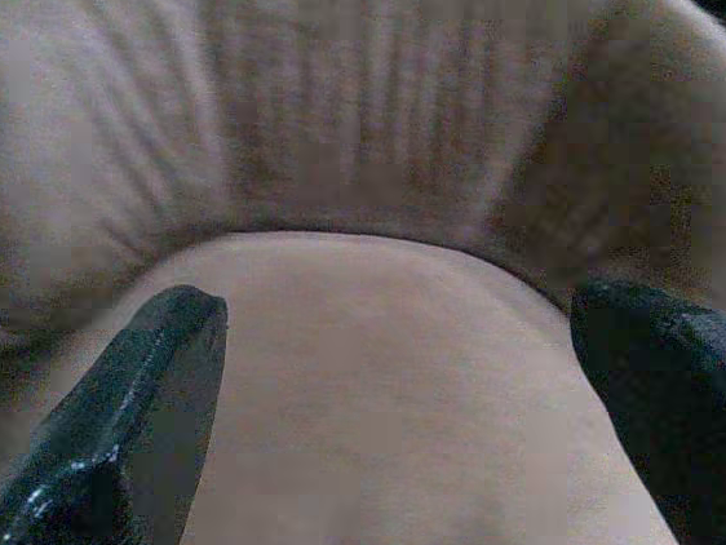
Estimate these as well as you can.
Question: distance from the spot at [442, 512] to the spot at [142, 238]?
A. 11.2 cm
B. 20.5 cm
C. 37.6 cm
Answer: C

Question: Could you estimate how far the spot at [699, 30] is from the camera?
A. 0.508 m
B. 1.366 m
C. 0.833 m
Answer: A

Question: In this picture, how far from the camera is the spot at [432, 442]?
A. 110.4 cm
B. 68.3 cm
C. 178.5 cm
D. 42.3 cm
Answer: D

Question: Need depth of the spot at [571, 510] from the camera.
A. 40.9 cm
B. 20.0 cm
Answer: A

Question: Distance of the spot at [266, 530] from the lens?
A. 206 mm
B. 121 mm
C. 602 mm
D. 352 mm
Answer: D

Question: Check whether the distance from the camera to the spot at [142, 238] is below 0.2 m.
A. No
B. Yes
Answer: A

